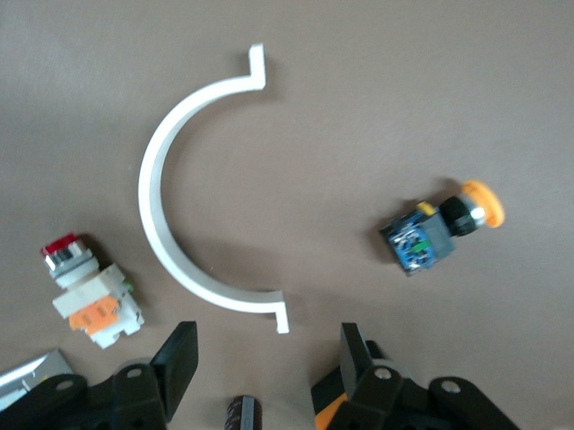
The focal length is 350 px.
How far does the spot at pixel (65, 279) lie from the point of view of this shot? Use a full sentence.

The distance between the lens and the spot at pixel (65, 279) is 9.1 in.

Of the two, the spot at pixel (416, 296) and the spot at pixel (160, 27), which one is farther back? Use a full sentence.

From the camera's viewpoint, the farther of the spot at pixel (416, 296) and the spot at pixel (160, 27) is the spot at pixel (416, 296).

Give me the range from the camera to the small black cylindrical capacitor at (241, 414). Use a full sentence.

Relative to the camera, the small black cylindrical capacitor at (241, 414) sits at a depth of 10.6 in.

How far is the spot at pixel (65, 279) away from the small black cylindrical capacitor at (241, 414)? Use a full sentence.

The estimated distance from the small black cylindrical capacitor at (241, 414) to the spot at pixel (65, 279) is 6.4 in.

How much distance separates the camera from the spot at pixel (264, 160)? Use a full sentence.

The spot at pixel (264, 160) is at a depth of 10.0 in.

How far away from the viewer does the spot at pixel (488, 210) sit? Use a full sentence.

The spot at pixel (488, 210) is at a depth of 9.6 in.

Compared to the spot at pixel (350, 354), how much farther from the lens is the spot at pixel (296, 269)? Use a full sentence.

The distance from the camera to the spot at pixel (296, 269) exceeds that to the spot at pixel (350, 354) by 5.6 in.

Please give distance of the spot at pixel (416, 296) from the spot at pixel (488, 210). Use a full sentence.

The distance of the spot at pixel (416, 296) from the spot at pixel (488, 210) is about 3.5 in.

